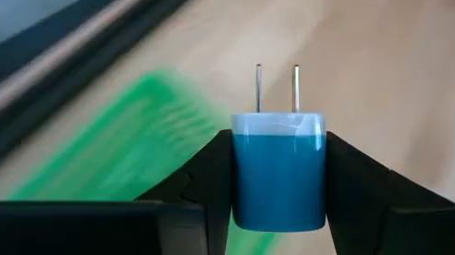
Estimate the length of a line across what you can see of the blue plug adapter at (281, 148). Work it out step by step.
Physical size ≈ 2.7 cm
Edge pixels: (233, 148), (325, 148)
Size in pixels = 325 − 233 = 92 px
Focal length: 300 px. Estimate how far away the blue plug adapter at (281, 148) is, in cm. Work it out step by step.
Depth = focal length × physical size / size in pixels = 300 × 2.7 / 92 = 8.8 cm
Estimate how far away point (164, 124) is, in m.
0.211
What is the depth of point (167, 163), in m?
0.204
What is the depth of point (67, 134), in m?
0.190
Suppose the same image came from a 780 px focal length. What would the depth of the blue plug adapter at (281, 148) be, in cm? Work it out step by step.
Depth = focal length × physical size / size in pixels = 780 × 2.7 / 92 = 22.9 cm
